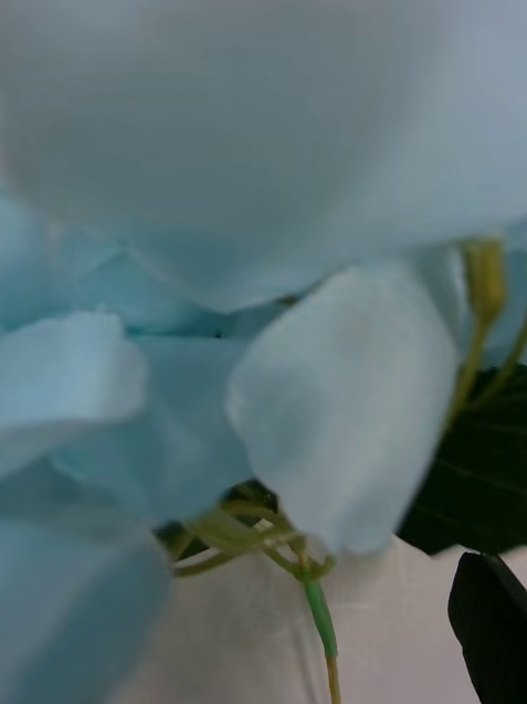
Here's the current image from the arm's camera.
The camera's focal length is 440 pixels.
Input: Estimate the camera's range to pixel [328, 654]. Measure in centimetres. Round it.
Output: It's about 14cm away.
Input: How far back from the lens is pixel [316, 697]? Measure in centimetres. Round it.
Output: Roughly 14cm.
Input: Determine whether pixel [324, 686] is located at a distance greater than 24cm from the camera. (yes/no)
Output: No
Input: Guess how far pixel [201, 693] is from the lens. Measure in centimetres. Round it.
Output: I'd estimate 13cm.
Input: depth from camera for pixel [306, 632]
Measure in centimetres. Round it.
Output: Looks like 14cm.
